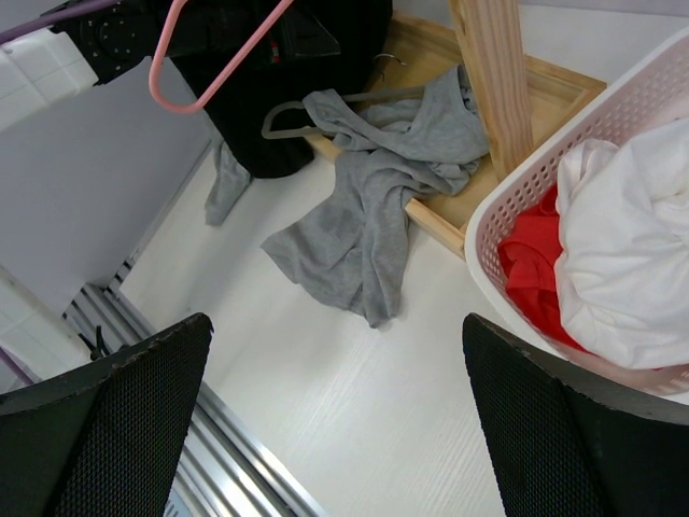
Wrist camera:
Range to the white basket @ (603, 119)?
Options: 0.118 m | 0.792 m | 0.420 m | 0.223 m
0.420 m
Give the 3D distance separating the white basket @ (603, 119) and the point at (658, 236).
Options: 0.360 m | 0.081 m | 0.171 m | 0.758 m
0.171 m
Is the point at (576, 67) nearer to the camera than the point at (658, 236), or the other way round?
Options: the point at (576, 67) | the point at (658, 236)
the point at (658, 236)
camera to the point at (435, 353) distance pls
Options: 0.479 m | 0.168 m | 0.284 m
0.479 m
Which of these is closer to the viewer: the point at (62, 36) or the point at (78, 139)?
Options: the point at (78, 139) | the point at (62, 36)
the point at (62, 36)
Am I right that the point at (525, 52) is closer to the camera than the point at (572, 143), or not?
Options: Yes | No
No
